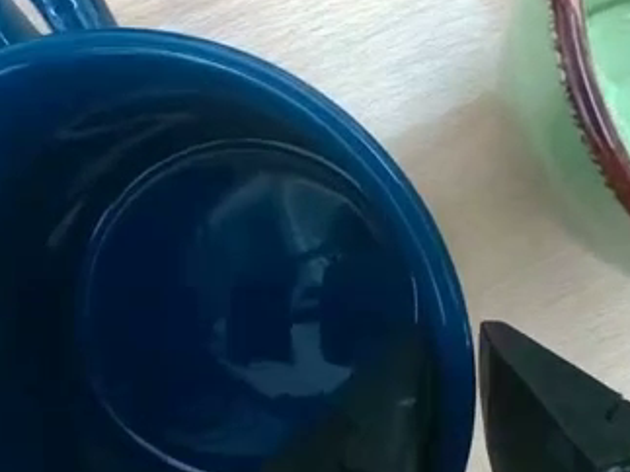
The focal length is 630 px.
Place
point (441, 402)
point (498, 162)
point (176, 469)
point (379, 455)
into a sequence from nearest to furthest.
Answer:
point (379, 455) < point (441, 402) < point (176, 469) < point (498, 162)

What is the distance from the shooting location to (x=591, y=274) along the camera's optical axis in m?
0.17

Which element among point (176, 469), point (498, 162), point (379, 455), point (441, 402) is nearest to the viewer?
point (379, 455)

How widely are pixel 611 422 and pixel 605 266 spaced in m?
0.12

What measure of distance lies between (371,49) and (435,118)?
0.089 ft

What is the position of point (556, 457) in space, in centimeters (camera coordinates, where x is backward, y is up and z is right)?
(-6.6, -2.4, 2.6)

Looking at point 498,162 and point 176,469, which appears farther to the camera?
point 498,162

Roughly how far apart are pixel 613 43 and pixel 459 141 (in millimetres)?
51

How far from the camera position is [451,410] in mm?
89

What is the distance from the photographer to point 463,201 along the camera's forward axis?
0.590 feet

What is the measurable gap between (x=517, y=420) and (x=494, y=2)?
0.445 ft

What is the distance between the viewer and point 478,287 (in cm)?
18.0

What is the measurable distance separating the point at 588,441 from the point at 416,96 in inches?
5.29

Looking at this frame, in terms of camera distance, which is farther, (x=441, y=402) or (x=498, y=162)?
(x=498, y=162)

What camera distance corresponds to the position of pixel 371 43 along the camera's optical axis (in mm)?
183

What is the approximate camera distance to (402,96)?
7.16 inches

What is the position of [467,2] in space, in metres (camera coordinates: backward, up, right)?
(-0.178, 0.067, 0.044)

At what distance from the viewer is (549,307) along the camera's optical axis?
0.18 meters

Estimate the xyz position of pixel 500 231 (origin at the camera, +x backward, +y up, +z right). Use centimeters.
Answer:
(-17.8, 0.1, 5.4)

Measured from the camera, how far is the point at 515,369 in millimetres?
82

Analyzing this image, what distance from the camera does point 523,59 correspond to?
0.18 meters

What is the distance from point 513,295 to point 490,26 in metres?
0.08
